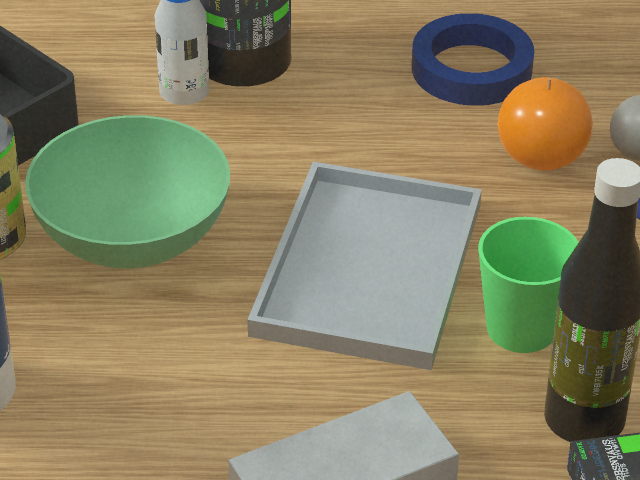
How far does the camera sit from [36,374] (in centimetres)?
140.1

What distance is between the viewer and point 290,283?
1.474 meters

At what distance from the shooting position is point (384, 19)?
1.758 meters

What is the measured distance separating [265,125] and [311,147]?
0.167 feet

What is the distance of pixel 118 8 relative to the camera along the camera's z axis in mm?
1769

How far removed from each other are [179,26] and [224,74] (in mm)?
86

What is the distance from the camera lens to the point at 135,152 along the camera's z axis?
1554 millimetres

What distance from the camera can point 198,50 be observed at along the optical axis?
1.624 m

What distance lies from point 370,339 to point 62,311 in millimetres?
245

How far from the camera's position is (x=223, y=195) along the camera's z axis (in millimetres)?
1467

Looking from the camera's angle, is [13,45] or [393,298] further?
[13,45]

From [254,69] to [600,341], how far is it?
0.511m

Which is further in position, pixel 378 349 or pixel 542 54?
pixel 542 54

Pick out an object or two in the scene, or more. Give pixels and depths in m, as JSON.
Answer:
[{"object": "cup", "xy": [527, 260], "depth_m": 1.435}, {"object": "bowl", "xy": [128, 189], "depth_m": 1.552}]

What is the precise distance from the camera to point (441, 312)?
1428 mm

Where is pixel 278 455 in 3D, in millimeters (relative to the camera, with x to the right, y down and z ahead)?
(-29, 151, 1302)

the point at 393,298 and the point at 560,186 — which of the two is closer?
the point at 393,298

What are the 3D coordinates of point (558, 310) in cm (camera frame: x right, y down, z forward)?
(16.6, 4.9, 129.7)
